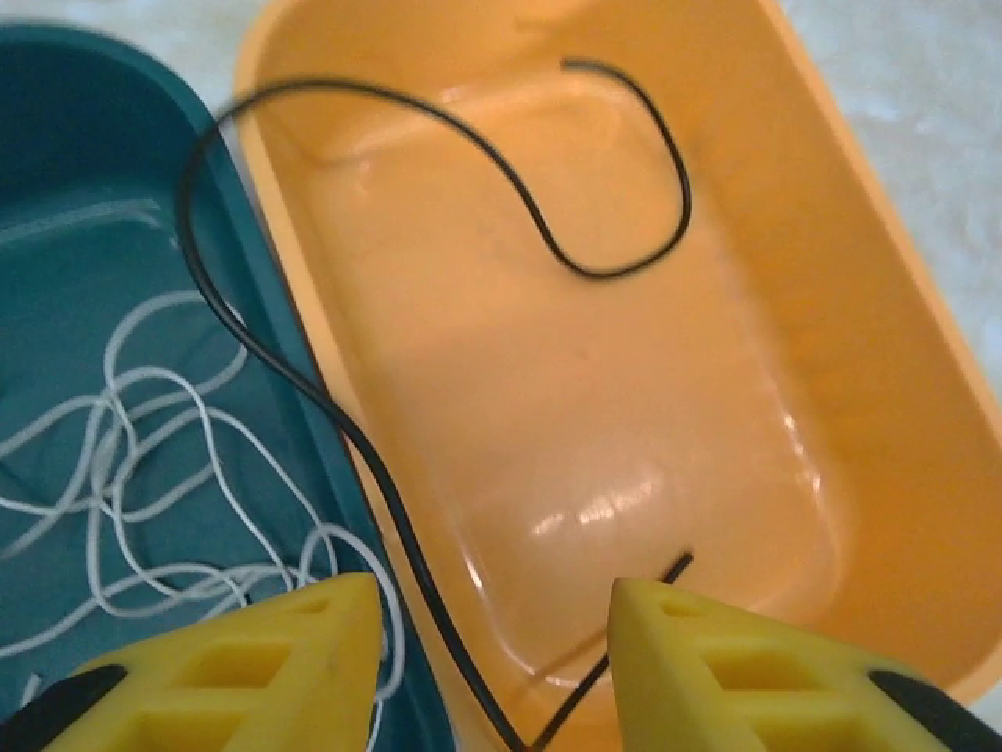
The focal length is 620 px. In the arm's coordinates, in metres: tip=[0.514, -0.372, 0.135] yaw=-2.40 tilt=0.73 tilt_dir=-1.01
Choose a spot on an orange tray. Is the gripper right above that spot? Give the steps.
Orange tray: at (627, 390)
Where the gripper would land: (441, 574)
Gap right in the picture ≈ 0.065 m
Gap up in the picture ≈ 0.062 m
Picture right, in the arm's axes = (cos(yaw), sin(yaw)) = (cos(-2.40), sin(-2.40)) = (-0.737, -0.675)
Picture up, in the arm's axes = (-sin(yaw), cos(yaw)) = (0.675, -0.737)
Move = gap right * picture right + gap up * picture up = 0.065 * (-0.737, -0.675) + 0.062 * (0.675, -0.737) = (-0.006, -0.090) m
New position = tip + move = (0.514, -0.372) + (-0.006, -0.090) = (0.508, -0.462) m
Distance to move = sqrt((-0.006)^2 + (-0.090)^2) = 0.090 m
Lined up (within 0.02 m)? 0.090 >= 0.02, so no
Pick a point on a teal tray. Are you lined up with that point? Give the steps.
Teal tray: at (94, 141)
Where the gripper would land: (441, 574)
Gap right in the picture ≈ -0.110 m
Gap up in the picture ≈ 0.125 m
Picture right, in the arm's axes = (cos(yaw), sin(yaw)) = (cos(-2.40), sin(-2.40)) = (-0.737, -0.675)
Picture up, in the arm's axes = (-sin(yaw), cos(yaw)) = (0.675, -0.737)
Move = gap right * picture right + gap up * picture up = -0.110 * (-0.737, -0.675) + 0.125 * (0.675, -0.737) = (0.165, -0.018) m
New position = tip + move = (0.514, -0.372) + (0.165, -0.018) = (0.679, -0.390) m
Distance to move = sqrt(0.165^2 + (-0.018)^2) = 0.166 m
Lined up (within 0.02 m)? 0.166 >= 0.02, so no
